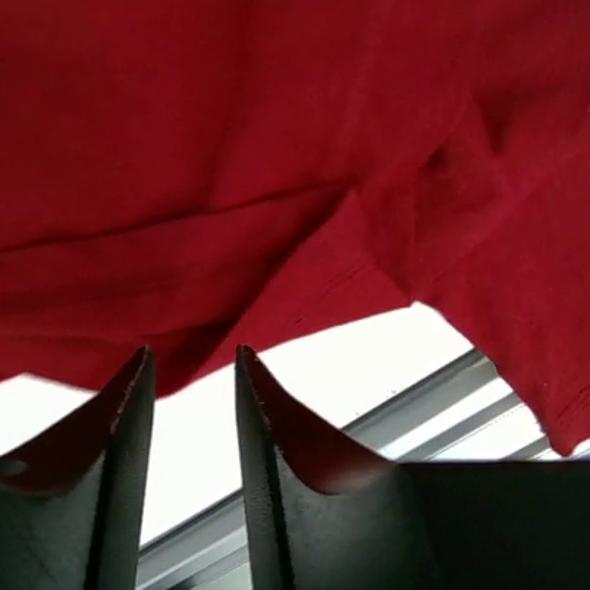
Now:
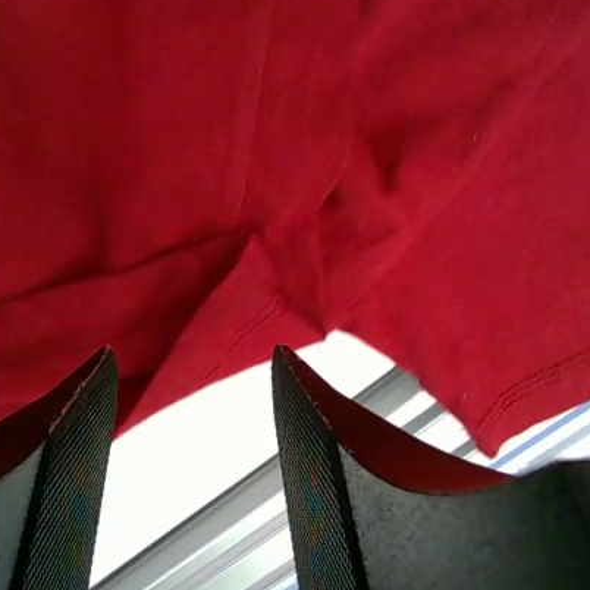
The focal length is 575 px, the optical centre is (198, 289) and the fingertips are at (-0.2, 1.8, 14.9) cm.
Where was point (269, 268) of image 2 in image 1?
[363, 224]
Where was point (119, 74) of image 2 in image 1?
[249, 7]
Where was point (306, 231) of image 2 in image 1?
[404, 190]
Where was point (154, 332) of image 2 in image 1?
[242, 277]
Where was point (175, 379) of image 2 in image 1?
[257, 328]
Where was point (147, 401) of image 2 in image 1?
[224, 350]
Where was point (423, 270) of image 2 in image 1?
[516, 247]
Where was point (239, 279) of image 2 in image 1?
[333, 232]
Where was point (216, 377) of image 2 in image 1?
[299, 331]
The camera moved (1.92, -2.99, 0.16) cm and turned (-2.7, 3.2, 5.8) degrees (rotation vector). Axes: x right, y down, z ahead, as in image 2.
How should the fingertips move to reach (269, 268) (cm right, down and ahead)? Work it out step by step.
Match in image 1: (363, 224)
Lens distortion: small
With the camera's turn undone = (363, 224) rotated by (2.7, -3.2, -5.8) degrees = (321, 183)
Shift in y = 183 - 268 = -85 px
Pixels from centre = 183 - 289 = -106 px
Depth = (focal length * move down - pixels from centre * move ahead) / shift = (575 * (-2.99) - (-106) * 0.16) / (-85) = (-1719.25 - (-16.96)) / (-85) = -1702.29 / (-85) = 20.0 cm
Right of the camera = (x - centre x) * depth / focal length = (269 - 198) * 20.0 / 575 = 2.5 cm
Down from the camera = (y - centre y) * depth / focal length = (268 - 289) * 20.0 / 575 = -0.7 cm
From the fingertips = (right, down, depth) - fingertips = (2.5, -0.7, 20.0) - (-0.2, 1.8, 14.9) = (2.7, -2.5, 5.1) cm
Would closing now pinch that exact spot? no
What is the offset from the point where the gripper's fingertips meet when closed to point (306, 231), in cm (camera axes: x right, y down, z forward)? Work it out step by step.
Match in image 1: (404, 190)
Lens distortion: small
With the camera's turn undone = (404, 190) rotated by (2.7, -3.2, -5.8) degrees = (358, 145)
Shift in y = 145 - 231 = -86 px
Pixels from centre = 145 - 289 = -144 px
Depth = (focal length * move down - pixels from centre * move ahead) / shift = (575 * (-2.99) - (-144) * 0.16) / (-86) = (-1719.25 - (-23.04)) / (-86) = -1696.21 / (-86) = 19.7 cm
Right of the camera = (x - centre x) * depth / focal length = (306 - 198) * 19.7 / 575 = 3.7 cm
Down from the camera = (y - centre y) * depth / focal length = (231 - 289) * 19.7 / 575 = -2.0 cm
From the fingertips = (right, down, depth) - fingertips = (3.7, -2.0, 19.7) - (-0.2, 1.8, 14.9) = (3.9, -3.8, 4.8) cm
Would closing now pinch that exact spot? no
